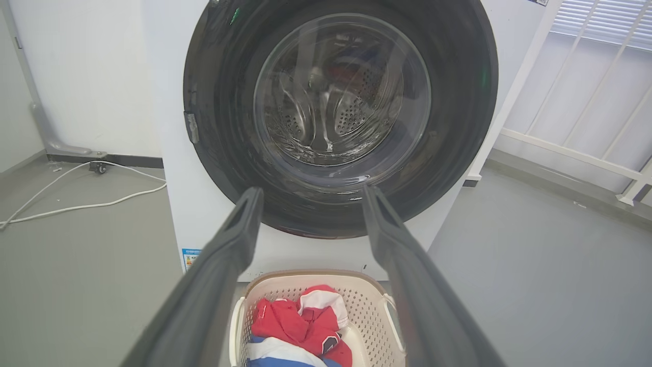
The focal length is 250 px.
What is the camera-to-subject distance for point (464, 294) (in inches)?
28.53

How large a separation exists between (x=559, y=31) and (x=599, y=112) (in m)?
0.465

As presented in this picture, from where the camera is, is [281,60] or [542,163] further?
[542,163]

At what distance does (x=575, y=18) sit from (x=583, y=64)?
0.231 meters

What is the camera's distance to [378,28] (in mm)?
366

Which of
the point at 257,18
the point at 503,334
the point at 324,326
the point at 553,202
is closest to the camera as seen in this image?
the point at 257,18

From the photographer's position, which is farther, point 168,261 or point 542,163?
point 542,163

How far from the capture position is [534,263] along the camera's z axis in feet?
2.903

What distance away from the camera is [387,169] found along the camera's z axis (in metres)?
0.505

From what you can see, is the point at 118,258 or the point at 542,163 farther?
the point at 542,163

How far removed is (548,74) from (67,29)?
217.3cm

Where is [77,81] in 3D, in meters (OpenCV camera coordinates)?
(-0.870, -0.337, 0.849)

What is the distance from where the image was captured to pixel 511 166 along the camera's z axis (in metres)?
1.607

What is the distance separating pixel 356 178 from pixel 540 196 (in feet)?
4.636

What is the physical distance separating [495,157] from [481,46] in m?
1.653

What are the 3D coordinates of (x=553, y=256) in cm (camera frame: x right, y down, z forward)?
(89.7, 31.0, 93.3)

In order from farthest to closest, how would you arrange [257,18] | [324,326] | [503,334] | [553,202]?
[553,202], [503,334], [324,326], [257,18]

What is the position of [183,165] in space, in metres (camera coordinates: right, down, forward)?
(-0.249, -0.020, 0.445)

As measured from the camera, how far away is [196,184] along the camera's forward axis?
0.468 metres

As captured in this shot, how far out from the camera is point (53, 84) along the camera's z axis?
841 millimetres

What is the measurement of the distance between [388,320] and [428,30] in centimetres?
51.0

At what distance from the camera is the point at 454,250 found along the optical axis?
89.5 cm

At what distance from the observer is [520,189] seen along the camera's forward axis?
1395 millimetres
